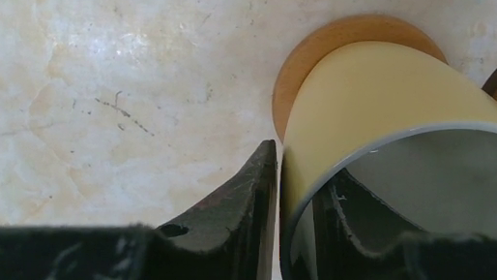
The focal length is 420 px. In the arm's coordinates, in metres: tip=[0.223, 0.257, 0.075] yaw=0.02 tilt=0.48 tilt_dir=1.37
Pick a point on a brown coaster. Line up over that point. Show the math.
Brown coaster: at (369, 27)
Where the gripper would land: (283, 89)
Gap right in the image ≈ 0.041 m
Gap up in the image ≈ 0.029 m
Image right, in the arm's axes = (cos(yaw), sin(yaw)) = (cos(0.02), sin(0.02)) = (1.000, 0.020)
Image up, in the arm's axes = (-sin(yaw), cos(yaw)) = (-0.020, 1.000)
Move = gap right × image right + gap up × image up = 0.041 × (1.000, 0.020) + 0.029 × (-0.020, 1.000) = (0.040, 0.030) m
Goal = tip + move = (0.223, 0.257) + (0.040, 0.030) = (0.263, 0.287) m
Length of the move = √(0.040² + 0.030²) = 0.050 m
Lined up before the move (within 0.02 m)? 0.050 ≥ 0.02, so no
